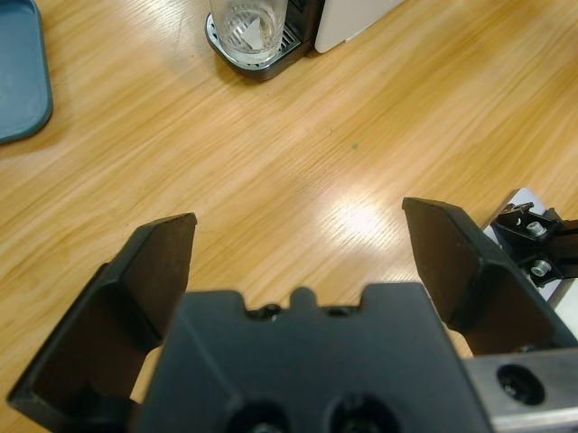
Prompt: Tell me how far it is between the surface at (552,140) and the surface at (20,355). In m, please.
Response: My estimate is 0.635 metres.

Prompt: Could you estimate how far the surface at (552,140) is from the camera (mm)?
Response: It's about 343 millimetres away.

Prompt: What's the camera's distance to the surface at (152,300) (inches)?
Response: 3.2 inches, roughly.

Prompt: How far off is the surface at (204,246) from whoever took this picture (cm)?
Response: Close to 26.3 centimetres.

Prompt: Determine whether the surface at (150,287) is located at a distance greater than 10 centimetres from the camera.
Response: No.

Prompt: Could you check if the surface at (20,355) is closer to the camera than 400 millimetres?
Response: Yes.

